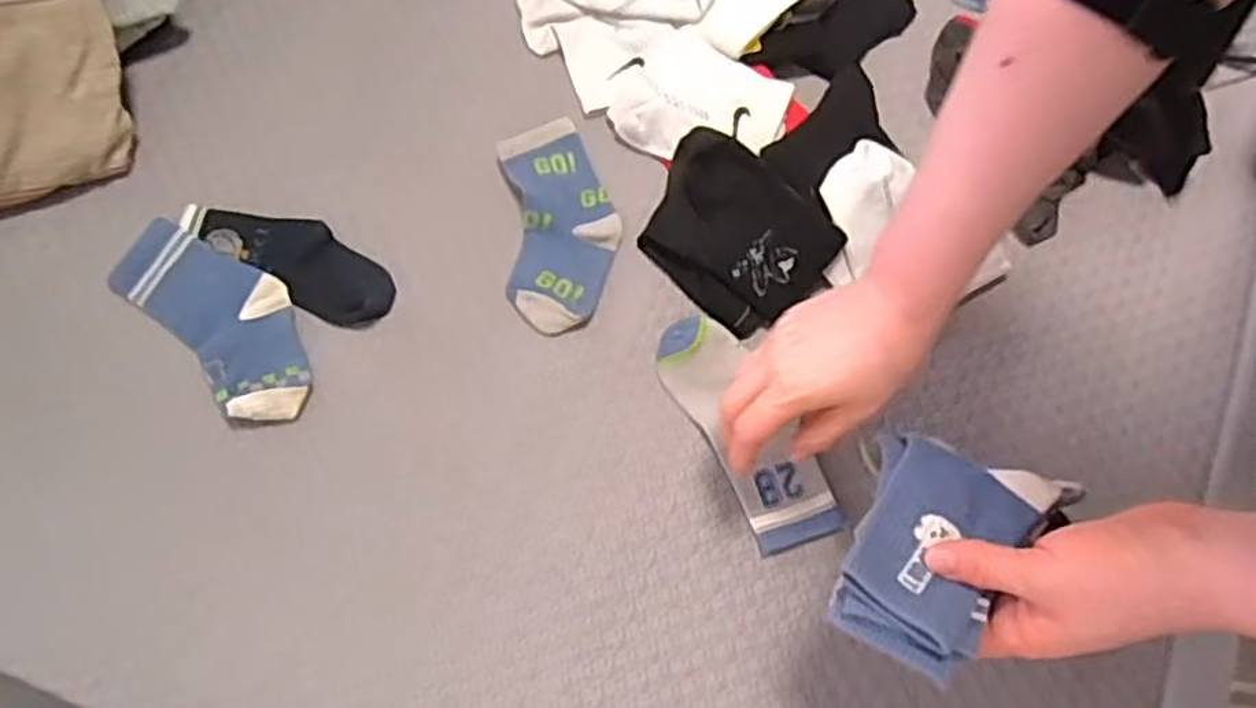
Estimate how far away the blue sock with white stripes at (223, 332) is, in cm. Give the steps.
Edge pixels: (143, 231), (303, 408)
True span ≈ 16.9 cm
Span in the image = √((303 - 143)² + (408 - 231)²) = 239 px
Focal length ≈ 840 px
Depth = focal length · true span / span in the image = 840 · 16.9 / 239 = 59.4 cm
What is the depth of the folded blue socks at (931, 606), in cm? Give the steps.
Edge pixels: (1006, 470), (937, 683)
True span ≈ 11.4 cm
Span in the image = √((1006 - 937)² + (683 - 470)²) = 224 px
Depth = focal length · true span / span in the image = 840 · 11.4 / 224 = 42.8 cm
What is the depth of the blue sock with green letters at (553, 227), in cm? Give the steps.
Edge pixels: (554, 120), (569, 330)
True span ≈ 15.8 cm
Span in the image = √((569 - 554)² + (330 - 120)²) = 211 px
Depth = focal length · true span / span in the image = 840 · 15.8 / 211 = 62.9 cm
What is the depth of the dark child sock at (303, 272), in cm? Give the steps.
Edge pixels: (189, 205), (365, 326)
True span ≈ 15.6 cm
Span in the image = √((365 - 189)² + (326 - 205)²) = 214 px
Depth = focal length · true span / span in the image = 840 · 15.6 / 214 = 61.2 cm
